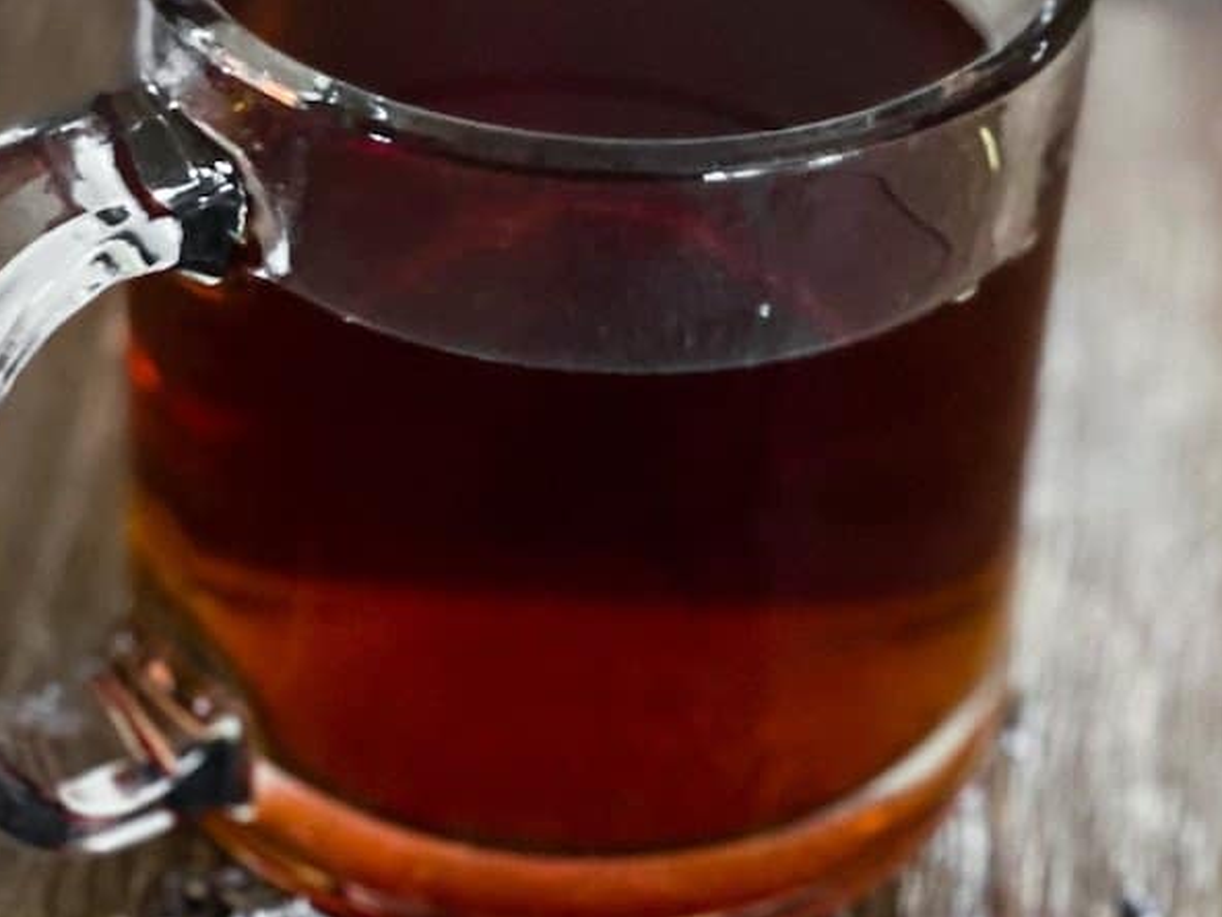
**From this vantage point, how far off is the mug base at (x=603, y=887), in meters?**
I'd estimate 0.396 m.

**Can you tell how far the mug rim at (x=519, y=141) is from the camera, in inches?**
It's 13.9 in away.

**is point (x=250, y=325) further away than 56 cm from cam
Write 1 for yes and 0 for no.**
0

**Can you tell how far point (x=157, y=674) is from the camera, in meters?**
About 0.405 m from the camera.

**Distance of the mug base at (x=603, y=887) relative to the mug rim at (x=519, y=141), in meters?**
0.079 m or so.

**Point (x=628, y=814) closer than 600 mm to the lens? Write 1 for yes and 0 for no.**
1

